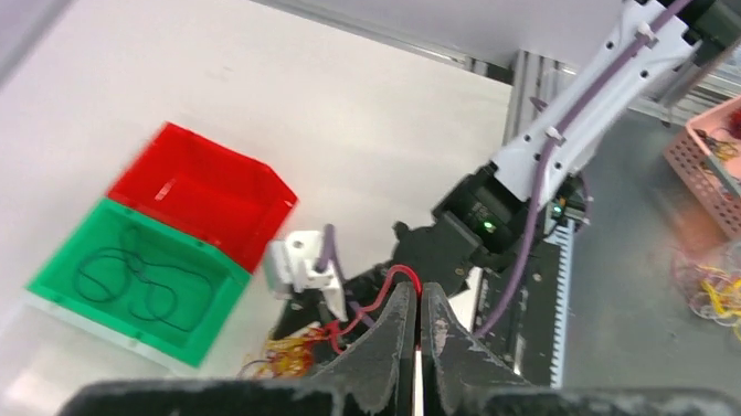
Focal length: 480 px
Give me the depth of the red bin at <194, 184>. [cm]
approx. 64.3 centimetres
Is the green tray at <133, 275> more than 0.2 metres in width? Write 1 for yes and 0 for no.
0
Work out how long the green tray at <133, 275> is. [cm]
approx. 18.4 centimetres
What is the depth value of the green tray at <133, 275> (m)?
approx. 0.576 metres
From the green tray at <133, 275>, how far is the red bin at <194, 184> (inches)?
approx. 5.6 inches
